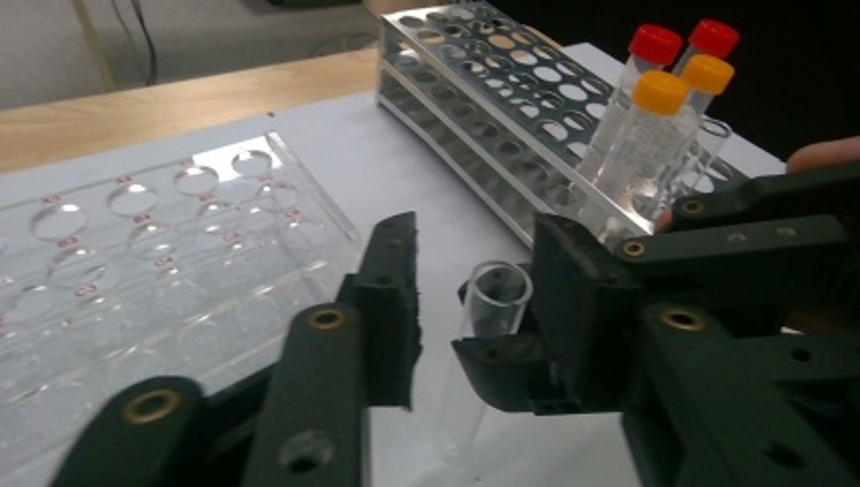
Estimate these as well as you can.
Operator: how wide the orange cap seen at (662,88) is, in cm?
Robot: 1.9 centimetres or so.
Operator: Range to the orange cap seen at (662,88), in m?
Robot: 0.185 metres, roughly.
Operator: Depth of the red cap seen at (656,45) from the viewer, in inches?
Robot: I'd say 8.1 inches.
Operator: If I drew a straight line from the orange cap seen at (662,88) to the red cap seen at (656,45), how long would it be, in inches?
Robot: About 1.4 inches apart.
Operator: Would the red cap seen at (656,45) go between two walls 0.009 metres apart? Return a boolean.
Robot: false
